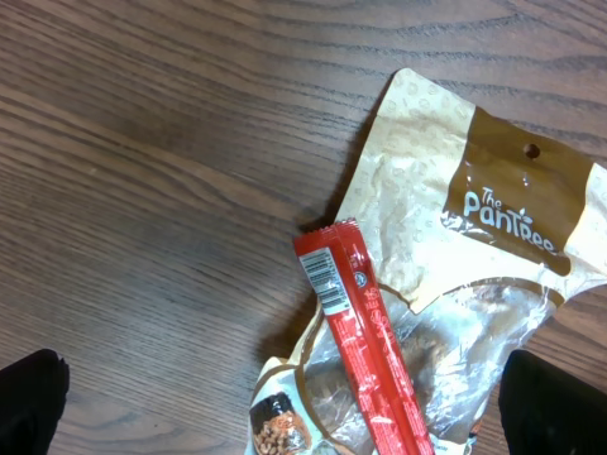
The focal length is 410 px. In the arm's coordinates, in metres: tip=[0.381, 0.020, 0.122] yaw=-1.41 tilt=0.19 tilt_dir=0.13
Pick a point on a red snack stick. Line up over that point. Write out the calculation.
Red snack stick: at (331, 250)
Spot straight below the gripper: (272, 228)
Error right in the image ~ 0.029 m
Error up in the image ~ -0.005 m
Image right, in the arm's axes = (cos(yaw), sin(yaw)) = (cos(-1.41), sin(-1.41)) = (0.160, -0.987)
Image up, in the arm's axes = (-sin(yaw), cos(yaw)) = (0.987, 0.160)
Move = error right * image right + error up * image up = 0.029 * (0.160, -0.987) + (-0.005) * (0.987, 0.160) = (0.000, -0.029) m
Target = tip + move = (0.381, 0.020) + (0.000, -0.029) = (0.381, -0.009) m
Length of the move = sqrt(0.000**2 + (-0.029)**2) = 0.029 m
Lined up already (within 0.02 m)? 0.029 >= 0.02, so no
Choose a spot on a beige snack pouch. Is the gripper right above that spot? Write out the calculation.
Beige snack pouch: at (500, 221)
Spot straight below the gripper: (272, 228)
Error right in the image ~ 0.107 m
Error up in the image ~ 0.011 m
Image right, in the arm's axes = (cos(yaw), sin(yaw)) = (cos(-1.41), sin(-1.41)) = (0.160, -0.987)
Image up, in the arm's axes = (-sin(yaw), cos(yaw)) = (0.987, 0.160)
Move = error right * image right + error up * image up = 0.107 * (0.160, -0.987) + 0.011 * (0.987, 0.160) = (0.028, -0.104) m
Target = tip + move = (0.381, 0.020) + (0.028, -0.104) = (0.409, -0.084) m
Length of the move = sqrt(0.028**2 + (-0.104)**2) = 0.108 m
Lined up (within 0.02 m)? 0.108 >= 0.02, so no
